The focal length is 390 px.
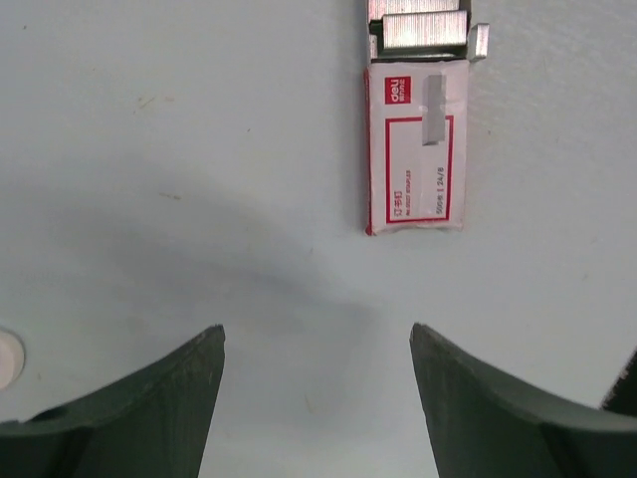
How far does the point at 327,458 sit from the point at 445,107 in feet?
0.636

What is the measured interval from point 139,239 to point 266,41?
0.102 metres

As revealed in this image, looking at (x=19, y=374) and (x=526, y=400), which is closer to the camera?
(x=526, y=400)

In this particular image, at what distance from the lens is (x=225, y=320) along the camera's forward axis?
0.190 meters

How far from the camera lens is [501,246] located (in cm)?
17.8

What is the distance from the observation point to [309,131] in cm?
16.1

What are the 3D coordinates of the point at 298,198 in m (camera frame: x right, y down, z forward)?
(-0.010, -0.019, 0.171)

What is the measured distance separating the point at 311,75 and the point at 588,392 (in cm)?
21.5

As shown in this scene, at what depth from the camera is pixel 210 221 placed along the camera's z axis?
174mm

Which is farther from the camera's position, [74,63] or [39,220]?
[39,220]

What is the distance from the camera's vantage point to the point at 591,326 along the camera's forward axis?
0.193 metres

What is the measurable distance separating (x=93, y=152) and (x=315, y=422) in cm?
17.2

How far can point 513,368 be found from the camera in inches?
7.90

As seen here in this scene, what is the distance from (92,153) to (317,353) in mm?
138

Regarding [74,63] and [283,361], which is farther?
[283,361]

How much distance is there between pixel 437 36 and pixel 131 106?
12.3 cm

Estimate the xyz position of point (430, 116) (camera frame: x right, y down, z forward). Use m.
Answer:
(0.042, -0.048, 0.149)

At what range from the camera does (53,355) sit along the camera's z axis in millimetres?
197

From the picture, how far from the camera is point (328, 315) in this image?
0.189 m

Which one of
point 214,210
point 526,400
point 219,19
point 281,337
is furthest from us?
point 281,337

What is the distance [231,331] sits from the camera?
192 mm

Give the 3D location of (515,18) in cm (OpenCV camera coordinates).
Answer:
(7.4, -8.6, 14.8)

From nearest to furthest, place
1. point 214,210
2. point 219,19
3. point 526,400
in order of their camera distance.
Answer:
point 526,400 < point 219,19 < point 214,210
